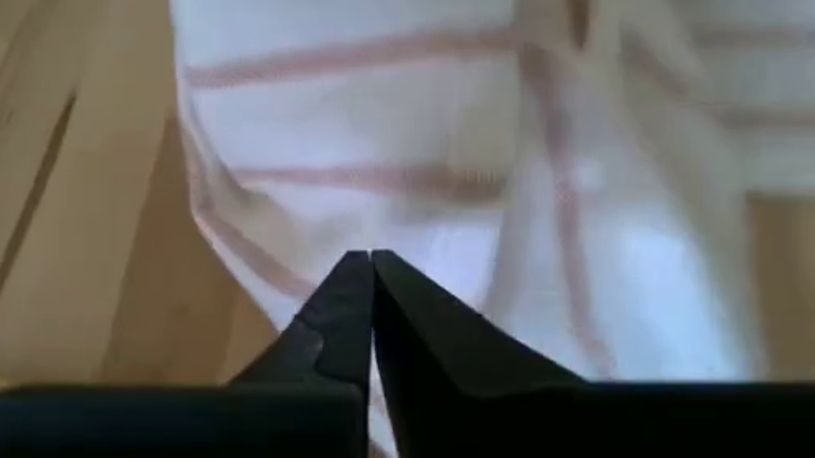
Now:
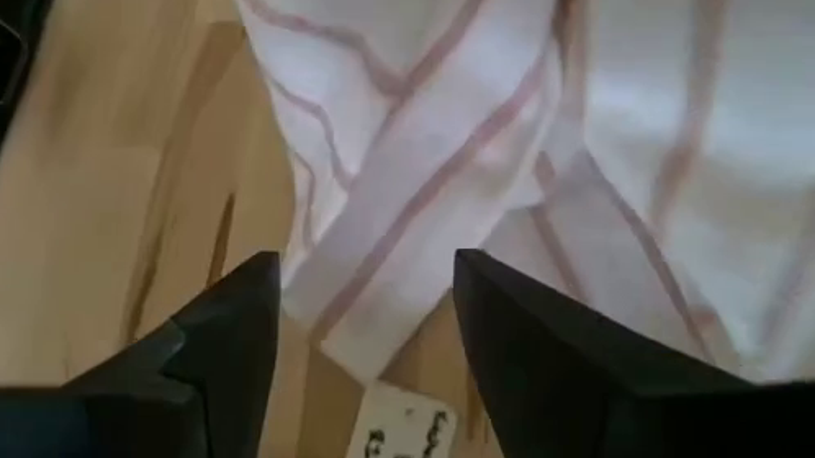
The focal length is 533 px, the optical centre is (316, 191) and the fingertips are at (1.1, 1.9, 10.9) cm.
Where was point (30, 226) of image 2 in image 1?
out of view
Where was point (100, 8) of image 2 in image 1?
out of view
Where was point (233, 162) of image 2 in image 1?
[82, 58]
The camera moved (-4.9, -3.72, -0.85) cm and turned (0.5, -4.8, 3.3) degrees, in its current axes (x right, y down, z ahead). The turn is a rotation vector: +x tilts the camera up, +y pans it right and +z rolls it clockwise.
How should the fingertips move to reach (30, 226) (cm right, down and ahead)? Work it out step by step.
Same point in image 1: out of view, so can't triangulate
Depth ≈ 26.7 cm
Right of the camera = (x - centre x) · depth / focal length = (30 - 316) · 26.7 / 533 = -14.3 cm
Down from the camera = (y - centre y) · depth / focal length = (226 - 191) · 26.7 / 533 = 1.8 cm
Offset = (right, down, depth) - fingertips = (-14.3, 1.8, 26.7) - (1.1, 1.9, 10.9) = (-15.4, -0.1, 15.8) cm
Would the fingertips close on that exact spot? no
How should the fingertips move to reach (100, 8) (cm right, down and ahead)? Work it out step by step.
Same point in image 1: out of view, so can't triangulate
Depth ≈ 30.6 cm
Right of the camera = (x - centre x) · depth / focal length = (100 - 316) · 30.6 / 533 = -12.4 cm
Down from the camera = (y - centre y) · depth / focal length = (8 - 191) · 30.6 / 533 = -10.5 cm
Offset = (right, down, depth) - fingertips = (-12.4, -10.5, 30.6) - (1.1, 1.9, 10.9) = (-13.5, -12.4, 19.7) cm
Would the fingertips close on that exact spot? no
